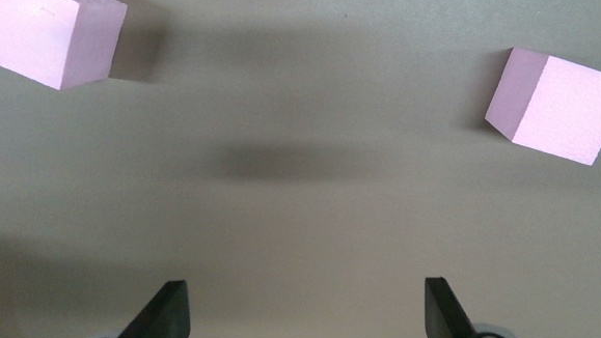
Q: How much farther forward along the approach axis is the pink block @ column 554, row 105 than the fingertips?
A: 9.7 cm
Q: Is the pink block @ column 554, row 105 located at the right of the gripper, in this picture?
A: yes
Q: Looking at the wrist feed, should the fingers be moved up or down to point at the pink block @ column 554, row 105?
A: up
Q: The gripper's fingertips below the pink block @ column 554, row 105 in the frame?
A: yes
